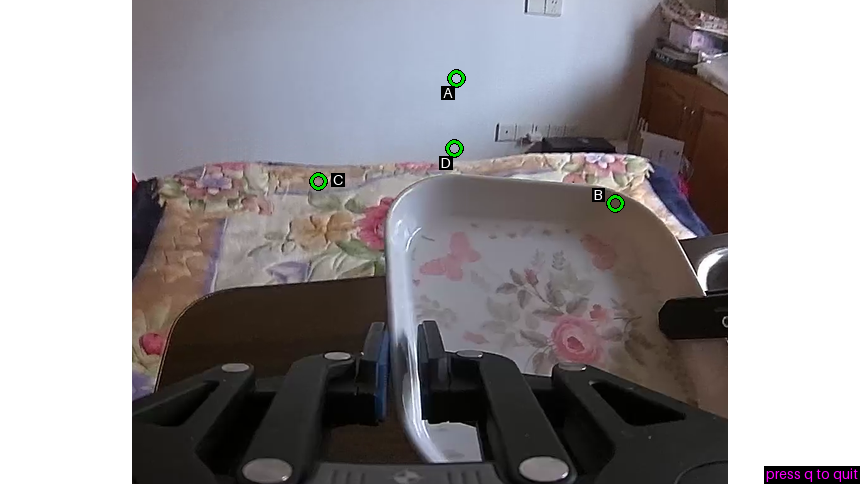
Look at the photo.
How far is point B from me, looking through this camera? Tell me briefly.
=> Estimated at 0.22 m.
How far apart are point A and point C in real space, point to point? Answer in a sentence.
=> That's roughly 0.93 m.
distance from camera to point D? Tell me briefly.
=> Estimated at 2.00 m.
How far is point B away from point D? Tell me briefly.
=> ~1.82 m
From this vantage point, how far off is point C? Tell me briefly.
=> 1.16 m from the camera.
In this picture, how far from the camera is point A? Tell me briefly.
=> Maybe 1.83 m.
